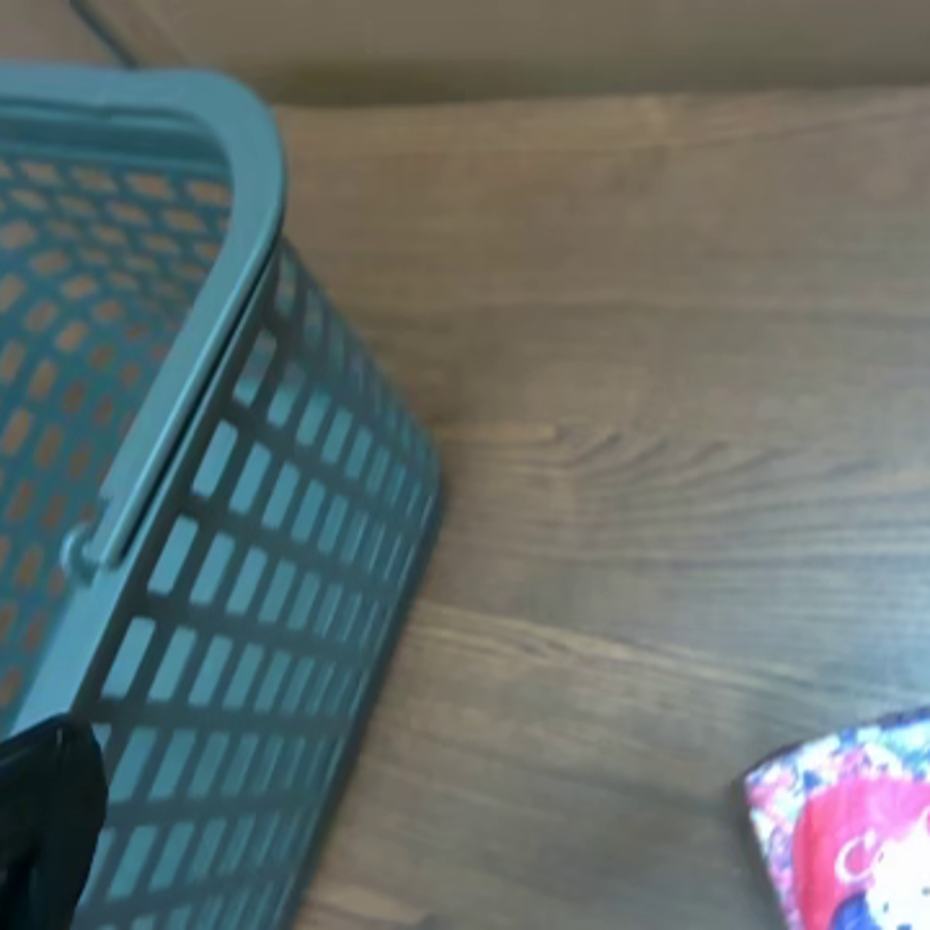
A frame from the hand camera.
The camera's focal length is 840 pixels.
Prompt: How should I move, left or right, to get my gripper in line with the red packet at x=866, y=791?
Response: Right!

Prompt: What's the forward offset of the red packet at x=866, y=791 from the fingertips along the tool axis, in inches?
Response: Around 7.4 inches forward.

